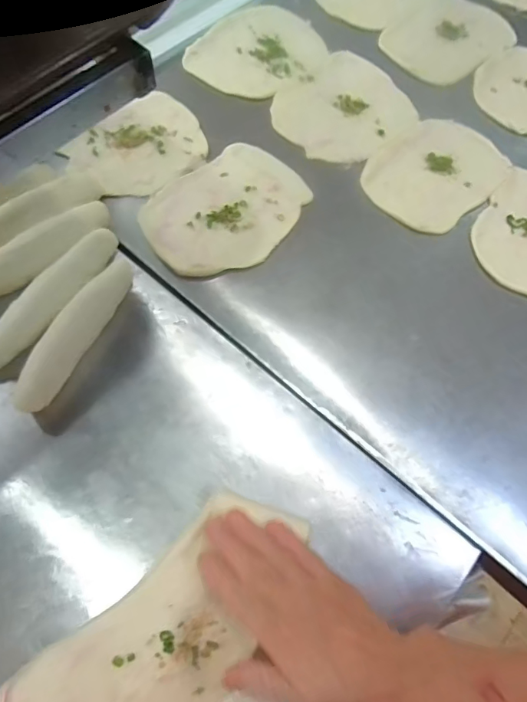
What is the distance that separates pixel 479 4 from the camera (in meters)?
0.694

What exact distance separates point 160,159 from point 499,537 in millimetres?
483

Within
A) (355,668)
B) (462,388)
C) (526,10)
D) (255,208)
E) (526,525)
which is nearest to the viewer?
(355,668)

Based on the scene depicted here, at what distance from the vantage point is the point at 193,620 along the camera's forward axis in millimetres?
339

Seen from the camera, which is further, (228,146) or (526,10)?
(526,10)

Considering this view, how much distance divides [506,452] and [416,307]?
15.4 cm

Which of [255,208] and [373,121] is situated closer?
[255,208]

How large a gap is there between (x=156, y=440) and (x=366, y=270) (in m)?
0.265

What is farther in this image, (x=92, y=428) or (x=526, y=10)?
(x=526, y=10)

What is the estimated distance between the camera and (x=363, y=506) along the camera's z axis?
39.4 cm

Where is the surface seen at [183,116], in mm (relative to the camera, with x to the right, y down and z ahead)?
(-91, -267, 544)

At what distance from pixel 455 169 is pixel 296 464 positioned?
386mm

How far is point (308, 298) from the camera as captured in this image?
1.539 feet

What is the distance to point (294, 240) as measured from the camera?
0.491 metres

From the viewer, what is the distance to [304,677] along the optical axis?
28.5 cm

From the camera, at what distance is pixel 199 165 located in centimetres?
52.0

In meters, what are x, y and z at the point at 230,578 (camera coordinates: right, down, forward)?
(-0.023, 0.156, 0.324)

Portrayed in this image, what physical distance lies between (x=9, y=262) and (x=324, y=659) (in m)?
0.402

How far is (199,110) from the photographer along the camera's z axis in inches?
22.17

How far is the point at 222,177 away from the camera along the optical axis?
1.677 ft

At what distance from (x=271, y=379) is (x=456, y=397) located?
16.6 cm

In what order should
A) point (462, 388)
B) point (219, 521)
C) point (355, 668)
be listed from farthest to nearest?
1. point (462, 388)
2. point (219, 521)
3. point (355, 668)

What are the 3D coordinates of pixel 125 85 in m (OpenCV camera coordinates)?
(-0.067, -0.130, 0.233)
